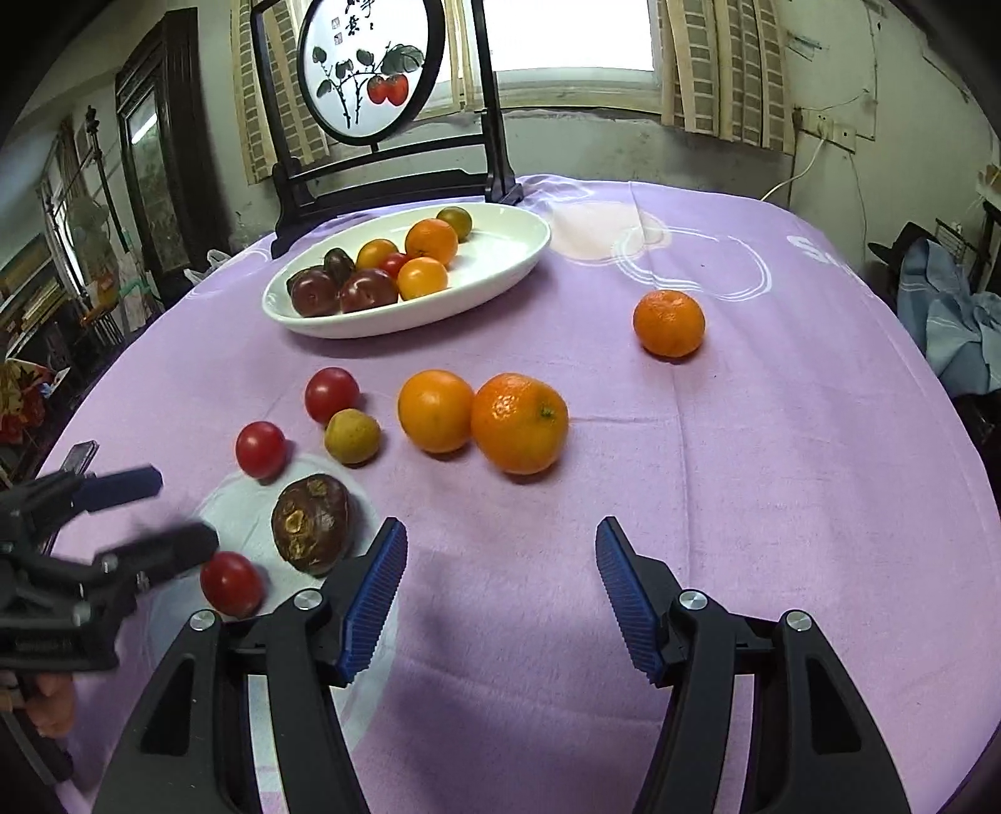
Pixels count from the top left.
Q: In terms of actual size, which is smaller: the dark red tomato located at <262, 453> or the orange fruit located at <519, 416>?
A: dark red tomato
Q: The dark red tomato located at <262, 453> is where the white oval dish located at <505, 244> has to end up. Which way does it move, left or right?
A: left
Q: Horizontal position check: is the white oval dish located at <505, 244> right or left of the purple cloth located at <801, 464> in the image?
A: left
Q: Is the white oval dish located at <505, 244> farther from or closer to the camera than the purple cloth located at <801, 464>? State which.
A: farther
Q: To bring the white oval dish located at <505, 244> over to the dark red tomato located at <262, 453>, does the robot need to move it down or up in the image?
A: down
Q: With the orange fruit located at <519, 416> as the reference, is the dark red tomato located at <262, 453> to its left or right in the image?
A: left
Q: The dark red tomato located at <262, 453> is the goal; which way does the white oval dish located at <505, 244> move relative to the camera: farther or closer?
A: closer
